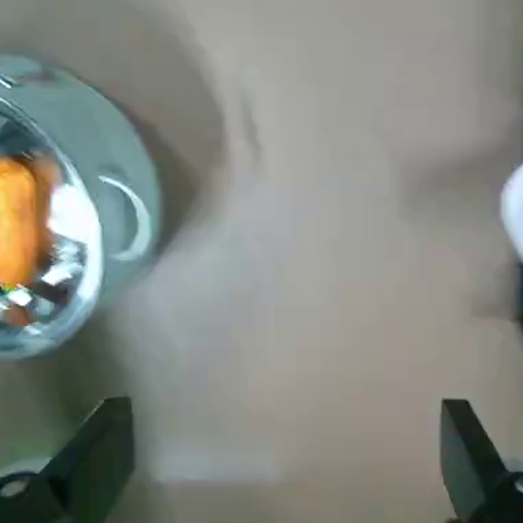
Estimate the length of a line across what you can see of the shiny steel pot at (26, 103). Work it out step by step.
Actual size ≈ 26.1 cm
Edges: (20, 56), (20, 356)
Size in pixels = 356 − 56 = 300 px
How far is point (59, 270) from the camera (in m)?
0.526
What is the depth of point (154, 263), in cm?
57.3
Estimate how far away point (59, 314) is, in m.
0.459
